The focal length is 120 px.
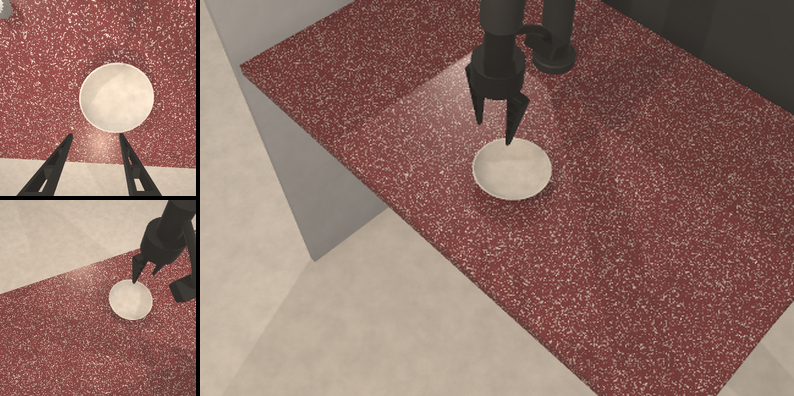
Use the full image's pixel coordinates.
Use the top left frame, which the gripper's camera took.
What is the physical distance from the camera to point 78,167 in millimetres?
1381

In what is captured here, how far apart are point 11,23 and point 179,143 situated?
1.386 feet

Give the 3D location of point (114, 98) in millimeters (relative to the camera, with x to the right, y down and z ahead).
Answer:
(34, 1, 241)

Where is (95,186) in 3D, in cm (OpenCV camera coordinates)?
(-3.0, 110.3, 146.9)

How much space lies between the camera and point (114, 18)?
197mm

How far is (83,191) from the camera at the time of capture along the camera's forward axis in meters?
1.513

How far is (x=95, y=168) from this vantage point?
1.370m

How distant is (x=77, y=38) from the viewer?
21.3 centimetres

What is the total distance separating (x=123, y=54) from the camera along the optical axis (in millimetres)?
215

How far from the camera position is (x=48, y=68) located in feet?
0.775

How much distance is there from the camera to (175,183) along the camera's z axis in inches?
53.18

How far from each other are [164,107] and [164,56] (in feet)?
0.340

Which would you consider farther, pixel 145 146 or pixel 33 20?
pixel 145 146

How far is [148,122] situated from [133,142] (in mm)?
62
